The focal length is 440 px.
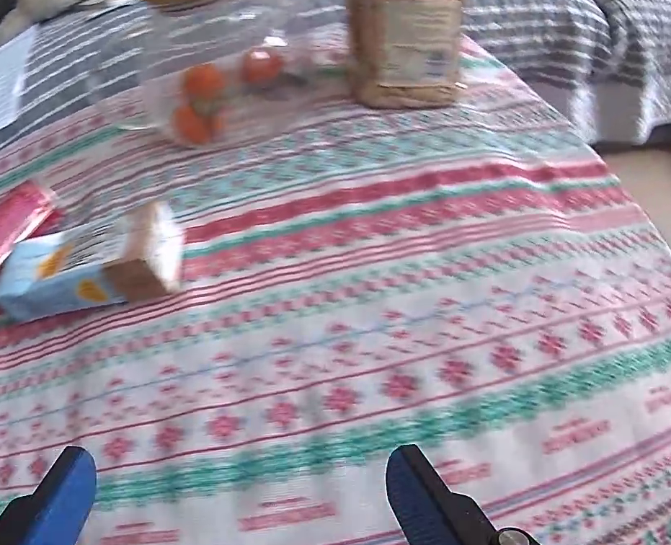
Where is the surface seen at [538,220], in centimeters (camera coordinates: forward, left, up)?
(26.2, -13.0, 3.6)

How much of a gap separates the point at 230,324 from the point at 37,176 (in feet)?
0.870

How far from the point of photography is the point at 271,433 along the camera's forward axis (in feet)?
0.631

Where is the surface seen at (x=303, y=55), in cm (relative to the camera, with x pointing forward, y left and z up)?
(30.5, 1.7, 16.2)

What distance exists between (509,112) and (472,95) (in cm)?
3.5

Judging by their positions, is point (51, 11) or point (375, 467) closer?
point (375, 467)

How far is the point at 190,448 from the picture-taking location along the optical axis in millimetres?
188

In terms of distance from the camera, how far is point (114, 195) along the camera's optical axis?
0.985ft

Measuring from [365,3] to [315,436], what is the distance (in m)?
0.282

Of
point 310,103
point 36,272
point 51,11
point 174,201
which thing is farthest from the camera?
point 51,11

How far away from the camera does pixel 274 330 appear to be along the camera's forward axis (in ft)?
0.738

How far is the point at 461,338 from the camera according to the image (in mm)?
216

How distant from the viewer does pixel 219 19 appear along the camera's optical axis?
25.8 cm

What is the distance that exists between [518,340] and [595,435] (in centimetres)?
6.4

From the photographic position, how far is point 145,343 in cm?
22.4

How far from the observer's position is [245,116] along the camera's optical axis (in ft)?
1.008

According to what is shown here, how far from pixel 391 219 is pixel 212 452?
16.5 cm

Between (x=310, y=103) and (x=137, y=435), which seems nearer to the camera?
(x=137, y=435)

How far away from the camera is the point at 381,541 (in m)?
0.161

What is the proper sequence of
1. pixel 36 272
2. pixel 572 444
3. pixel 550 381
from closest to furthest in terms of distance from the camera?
pixel 572 444
pixel 550 381
pixel 36 272

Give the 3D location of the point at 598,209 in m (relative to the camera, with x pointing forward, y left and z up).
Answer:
(0.276, -0.190, 0.050)

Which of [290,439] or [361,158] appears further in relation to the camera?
[361,158]

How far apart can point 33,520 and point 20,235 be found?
25.6 centimetres
